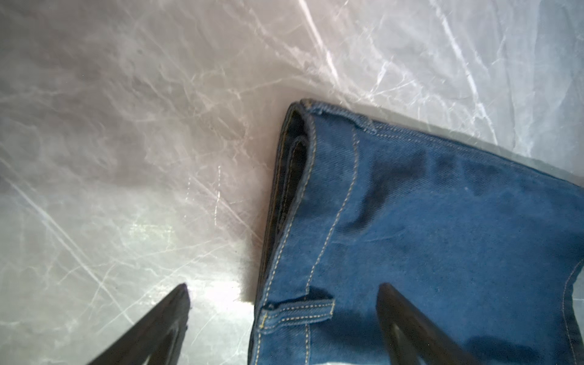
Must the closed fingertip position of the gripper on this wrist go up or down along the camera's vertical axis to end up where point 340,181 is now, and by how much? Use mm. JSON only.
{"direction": "up", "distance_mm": 50}

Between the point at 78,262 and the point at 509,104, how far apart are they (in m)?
0.399

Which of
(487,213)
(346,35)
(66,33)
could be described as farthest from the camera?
(487,213)

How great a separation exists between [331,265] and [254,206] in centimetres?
7.2

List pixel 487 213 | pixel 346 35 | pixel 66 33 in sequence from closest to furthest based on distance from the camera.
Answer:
pixel 66 33 → pixel 346 35 → pixel 487 213

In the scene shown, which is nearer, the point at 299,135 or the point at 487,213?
the point at 299,135

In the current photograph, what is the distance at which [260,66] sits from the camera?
0.144 meters

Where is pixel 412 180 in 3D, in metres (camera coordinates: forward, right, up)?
(0.154, 0.096, -0.001)

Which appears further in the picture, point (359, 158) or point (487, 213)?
point (487, 213)

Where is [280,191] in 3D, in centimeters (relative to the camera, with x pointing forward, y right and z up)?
(14.8, -0.3, -0.8)

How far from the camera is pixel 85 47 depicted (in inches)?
4.59

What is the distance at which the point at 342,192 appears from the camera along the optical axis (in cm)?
12.3

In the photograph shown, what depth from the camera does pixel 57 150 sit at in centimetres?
11.9

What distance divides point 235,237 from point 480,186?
0.694 ft

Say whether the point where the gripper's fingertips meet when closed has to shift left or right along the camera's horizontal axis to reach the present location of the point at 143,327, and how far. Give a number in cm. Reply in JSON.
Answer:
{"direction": "left", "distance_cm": 4.5}

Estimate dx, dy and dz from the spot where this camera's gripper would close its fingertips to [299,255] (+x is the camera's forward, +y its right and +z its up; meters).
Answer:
(0.035, 0.010, 0.006)

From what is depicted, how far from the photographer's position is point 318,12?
0.492 feet

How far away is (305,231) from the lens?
4.85 inches

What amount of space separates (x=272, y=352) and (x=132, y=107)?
0.564 feet

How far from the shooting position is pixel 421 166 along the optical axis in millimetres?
159

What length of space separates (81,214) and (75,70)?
8.0 centimetres

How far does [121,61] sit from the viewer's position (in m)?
0.122

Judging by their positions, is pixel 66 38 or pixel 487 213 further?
pixel 487 213

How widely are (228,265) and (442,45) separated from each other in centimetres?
25.6

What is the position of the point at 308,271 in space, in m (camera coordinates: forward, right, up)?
(0.139, 0.016, -0.059)

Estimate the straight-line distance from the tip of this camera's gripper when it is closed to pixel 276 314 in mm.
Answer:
48

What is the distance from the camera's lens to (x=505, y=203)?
0.198m
